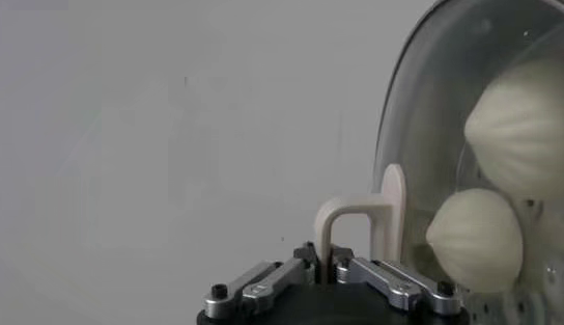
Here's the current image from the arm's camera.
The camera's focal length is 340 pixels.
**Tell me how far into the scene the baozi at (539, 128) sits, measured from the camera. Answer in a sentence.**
By my estimate, the baozi at (539, 128) is 6.1 inches from the camera.

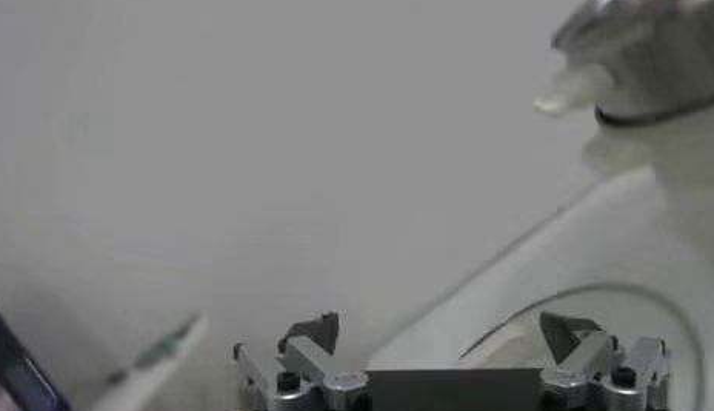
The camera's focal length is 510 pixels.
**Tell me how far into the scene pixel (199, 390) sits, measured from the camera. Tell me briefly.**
By my estimate, pixel (199, 390) is 32.3 inches from the camera.

